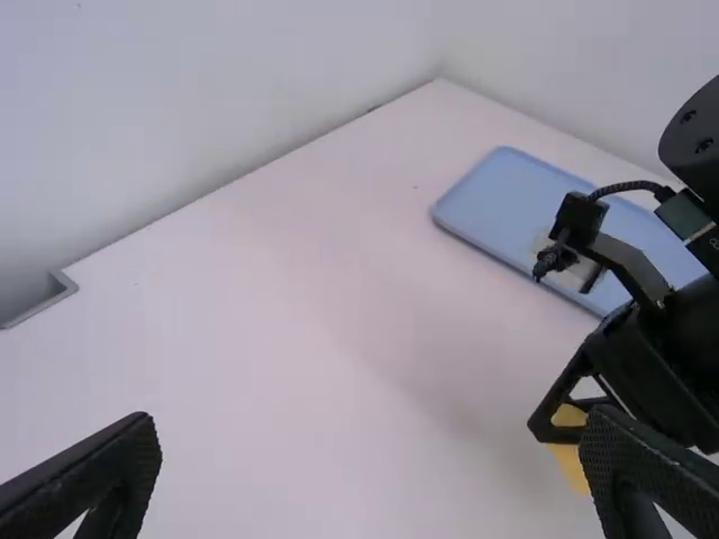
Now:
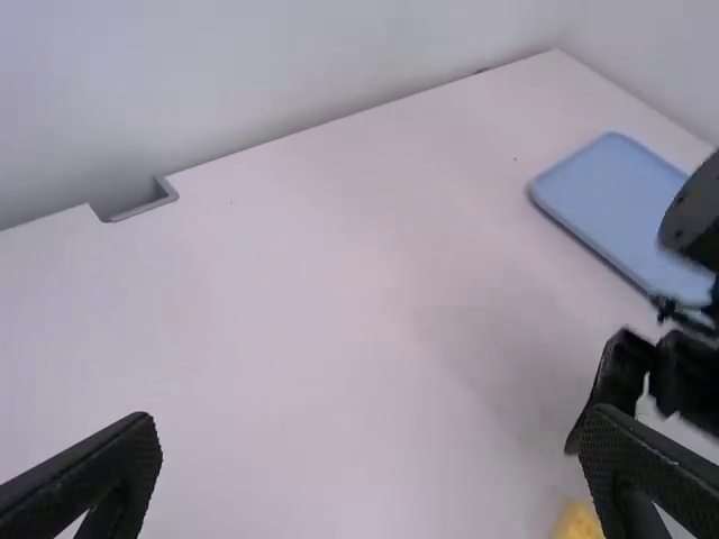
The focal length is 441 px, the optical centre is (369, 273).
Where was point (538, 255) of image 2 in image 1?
[450, 275]
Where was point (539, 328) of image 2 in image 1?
[461, 345]
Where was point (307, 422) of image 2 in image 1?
[243, 493]
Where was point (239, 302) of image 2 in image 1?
[157, 383]
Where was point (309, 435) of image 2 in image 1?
[247, 505]
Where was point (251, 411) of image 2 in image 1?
[182, 495]
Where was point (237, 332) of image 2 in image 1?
[158, 416]
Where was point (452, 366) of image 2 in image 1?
[382, 401]
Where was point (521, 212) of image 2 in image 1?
[428, 237]
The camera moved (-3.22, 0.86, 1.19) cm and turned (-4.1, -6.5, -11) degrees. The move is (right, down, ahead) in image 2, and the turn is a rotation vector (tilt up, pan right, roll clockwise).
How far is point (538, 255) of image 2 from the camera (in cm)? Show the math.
In image 1: (450, 275)
Lens distortion: small
Corrected for the turn = (450, 275) rotated by (4.1, 6.5, 11) degrees = (504, 264)
Disparity in x = 504 - 538 = -34 px
Pixels from centre = 504 - 369 = 135 px
Depth = (focal length * move right - pixels from centre * move ahead) / disparity = (441 * (-3.22) - 135 * 1.19) / (-34) = (-1420.02 - 160.65) / (-34) = -1580.67 / (-34) = 46.5 cm
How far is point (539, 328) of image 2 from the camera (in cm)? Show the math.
In image 1: (461, 345)
Lens distortion: small
Corrected for the turn = (461, 345) rotated by (4.1, 6.5, 11) degrees = (500, 336)
Disparity in x = 500 - 539 = -39 px
Pixels from centre = 500 - 369 = 131 px
Depth = (focal length * move right - pixels from centre * move ahead) / disparity = (441 * (-3.22) - 131 * 1.19) / (-39) = (-1420.02 - 155.89) / (-39) = -1575.91 / (-39) = 40.4 cm
